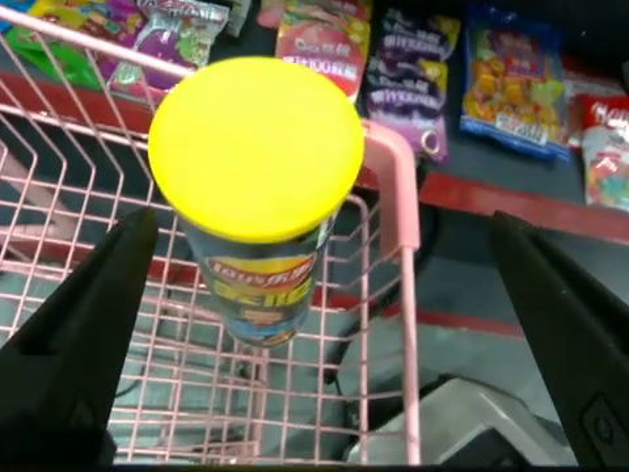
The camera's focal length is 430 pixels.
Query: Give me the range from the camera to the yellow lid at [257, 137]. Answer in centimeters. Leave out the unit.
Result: 14.0
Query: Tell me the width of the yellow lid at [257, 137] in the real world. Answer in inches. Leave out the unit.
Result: 2.7
